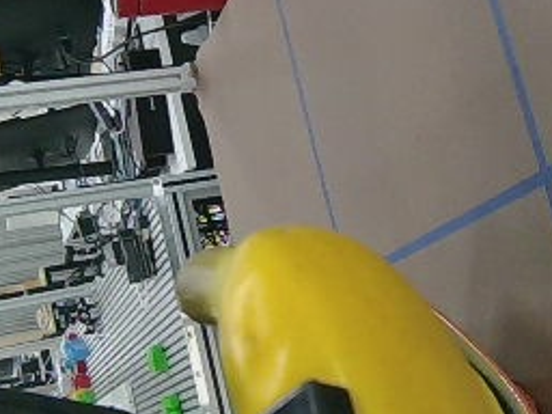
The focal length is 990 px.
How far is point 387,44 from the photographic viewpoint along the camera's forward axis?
863mm

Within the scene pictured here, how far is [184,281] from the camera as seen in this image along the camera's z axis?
26.1cm

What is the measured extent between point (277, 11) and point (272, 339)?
0.941 metres

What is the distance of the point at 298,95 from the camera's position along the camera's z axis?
42.95 inches

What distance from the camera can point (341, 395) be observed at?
0.172m

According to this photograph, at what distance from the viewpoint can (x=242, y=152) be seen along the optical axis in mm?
1318

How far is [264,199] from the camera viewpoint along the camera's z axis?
127.0cm

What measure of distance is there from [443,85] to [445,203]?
0.099m

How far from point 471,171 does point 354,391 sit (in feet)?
1.992

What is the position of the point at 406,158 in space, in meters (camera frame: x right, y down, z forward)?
(0.114, -0.042, 0.865)

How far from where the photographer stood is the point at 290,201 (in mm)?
1174

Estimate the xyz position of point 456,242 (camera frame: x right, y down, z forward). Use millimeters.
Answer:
(147, 29, 805)

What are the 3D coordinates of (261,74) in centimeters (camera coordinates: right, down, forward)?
(-1.6, -16.0, 119.9)

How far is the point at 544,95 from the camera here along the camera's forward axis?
0.653 metres

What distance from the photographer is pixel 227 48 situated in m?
1.303

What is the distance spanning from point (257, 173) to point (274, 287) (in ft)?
3.519
